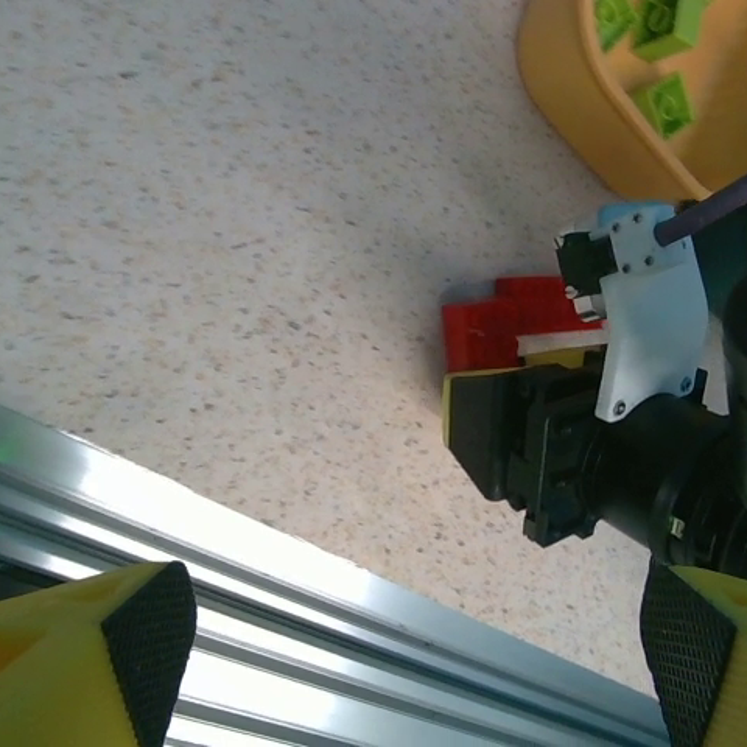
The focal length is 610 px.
Input: gripper close to the small green brick at [663, 101]: should it move right or left to back off?
Output: left
Input: Tell me which way the green lego at [677, 24] should move sideways to be centred in the frame.
Output: left
